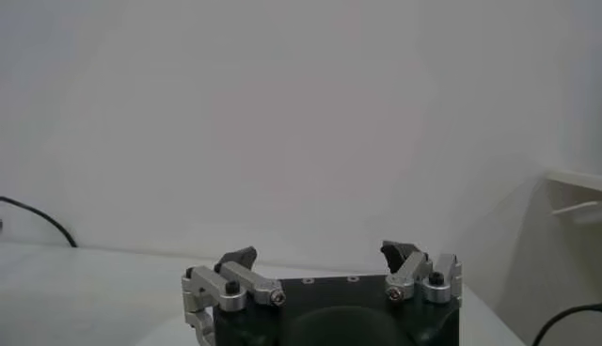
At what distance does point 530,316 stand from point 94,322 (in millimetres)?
743

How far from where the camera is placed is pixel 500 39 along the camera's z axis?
19.62 inches

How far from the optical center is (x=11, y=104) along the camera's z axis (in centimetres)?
53.8

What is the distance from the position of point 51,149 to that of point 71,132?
0.052 metres

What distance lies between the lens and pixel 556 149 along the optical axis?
0.533m

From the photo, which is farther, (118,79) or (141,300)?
(118,79)

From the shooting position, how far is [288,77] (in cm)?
52.1

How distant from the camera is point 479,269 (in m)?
0.583

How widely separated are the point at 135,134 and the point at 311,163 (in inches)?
12.39

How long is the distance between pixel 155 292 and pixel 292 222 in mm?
244

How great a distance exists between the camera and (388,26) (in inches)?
19.67

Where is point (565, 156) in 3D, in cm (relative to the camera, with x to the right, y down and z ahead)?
(45.8, -3.9, 53.5)

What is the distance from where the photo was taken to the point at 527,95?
1.691 feet

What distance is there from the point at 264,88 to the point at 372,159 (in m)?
0.222

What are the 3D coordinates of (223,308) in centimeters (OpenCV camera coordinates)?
(-3.7, 5.9, 14.1)

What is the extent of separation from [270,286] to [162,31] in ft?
1.709

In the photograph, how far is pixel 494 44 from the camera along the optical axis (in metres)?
0.500

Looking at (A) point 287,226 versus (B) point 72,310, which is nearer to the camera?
(B) point 72,310

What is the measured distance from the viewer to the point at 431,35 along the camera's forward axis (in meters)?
0.500

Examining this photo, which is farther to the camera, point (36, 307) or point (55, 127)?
point (55, 127)

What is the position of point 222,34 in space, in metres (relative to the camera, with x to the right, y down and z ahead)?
(-0.135, -0.240, 0.511)
